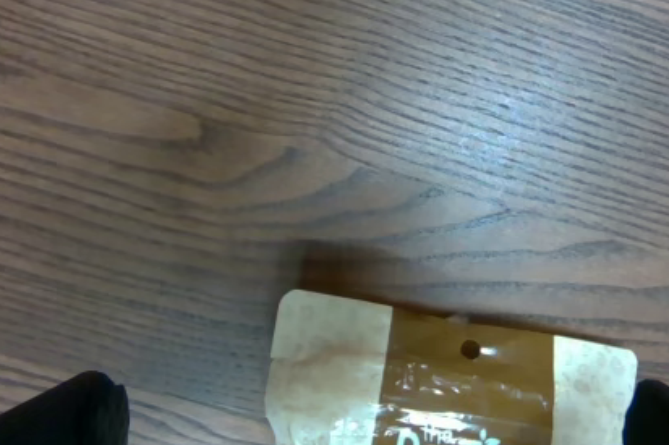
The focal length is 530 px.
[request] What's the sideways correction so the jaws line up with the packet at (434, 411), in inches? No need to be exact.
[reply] 1 in right
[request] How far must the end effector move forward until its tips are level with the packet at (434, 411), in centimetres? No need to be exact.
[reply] About 7 cm
